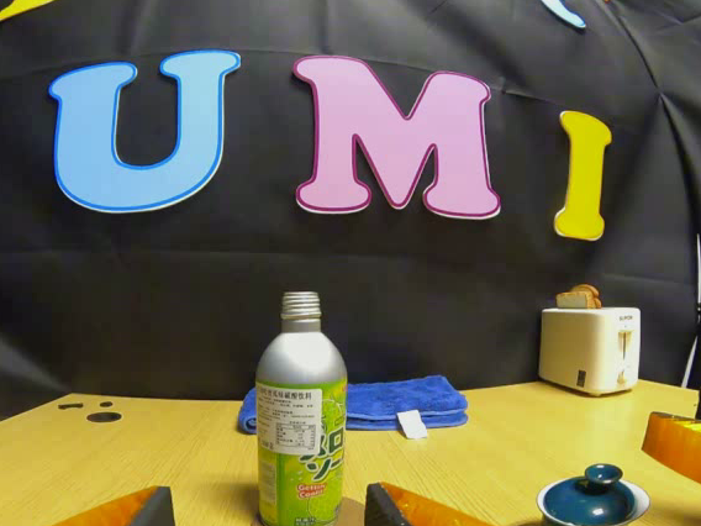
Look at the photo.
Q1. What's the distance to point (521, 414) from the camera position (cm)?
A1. 54.3 centimeters

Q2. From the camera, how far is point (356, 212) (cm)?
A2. 65.2 centimeters

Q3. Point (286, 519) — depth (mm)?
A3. 229 millimeters

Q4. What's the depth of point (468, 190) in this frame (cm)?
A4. 69.0 centimeters

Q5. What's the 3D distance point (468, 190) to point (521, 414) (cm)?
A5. 43.6 centimeters

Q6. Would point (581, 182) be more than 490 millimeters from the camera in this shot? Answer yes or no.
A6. Yes

